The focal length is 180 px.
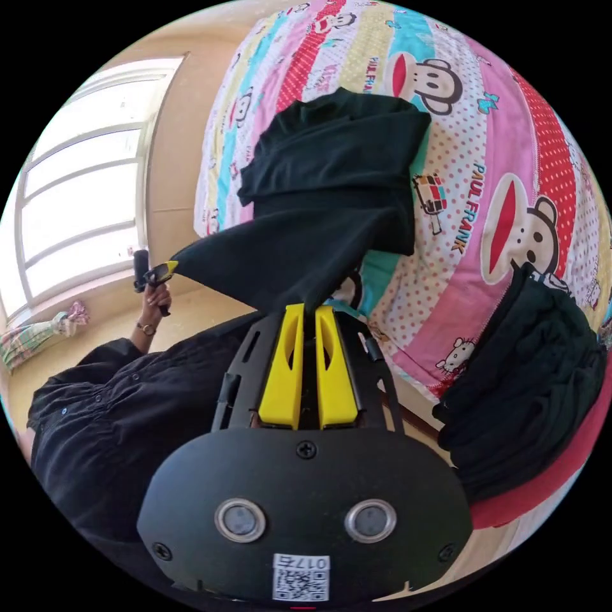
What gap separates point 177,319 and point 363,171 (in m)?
1.555

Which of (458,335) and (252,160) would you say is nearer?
(458,335)

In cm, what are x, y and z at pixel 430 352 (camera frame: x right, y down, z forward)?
(22.5, 7.3, 26.8)

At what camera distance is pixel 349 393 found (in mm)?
67

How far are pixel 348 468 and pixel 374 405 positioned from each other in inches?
1.09

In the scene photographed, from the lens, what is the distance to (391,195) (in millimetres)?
226

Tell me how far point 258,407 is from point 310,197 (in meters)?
0.368

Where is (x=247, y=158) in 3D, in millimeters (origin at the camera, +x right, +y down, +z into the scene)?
(-185, -494, 436)

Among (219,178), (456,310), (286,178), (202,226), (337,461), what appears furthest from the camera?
(202,226)

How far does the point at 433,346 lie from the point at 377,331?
0.362 ft

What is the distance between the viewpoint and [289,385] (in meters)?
0.069

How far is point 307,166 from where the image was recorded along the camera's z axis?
290 mm

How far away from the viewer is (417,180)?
20.4 centimetres

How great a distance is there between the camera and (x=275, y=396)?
6.6 cm

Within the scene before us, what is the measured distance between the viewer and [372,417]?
0.057 meters

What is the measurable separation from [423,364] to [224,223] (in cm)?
75.0

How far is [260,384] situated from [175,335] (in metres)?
1.432

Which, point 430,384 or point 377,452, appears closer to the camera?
point 377,452

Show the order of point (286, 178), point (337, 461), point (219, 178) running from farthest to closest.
point (219, 178)
point (286, 178)
point (337, 461)

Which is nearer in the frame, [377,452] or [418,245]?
[377,452]

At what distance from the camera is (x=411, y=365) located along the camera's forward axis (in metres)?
0.295

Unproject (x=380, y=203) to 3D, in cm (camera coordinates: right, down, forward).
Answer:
(12.2, -17.3, 24.1)

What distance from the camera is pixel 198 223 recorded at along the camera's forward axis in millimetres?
782
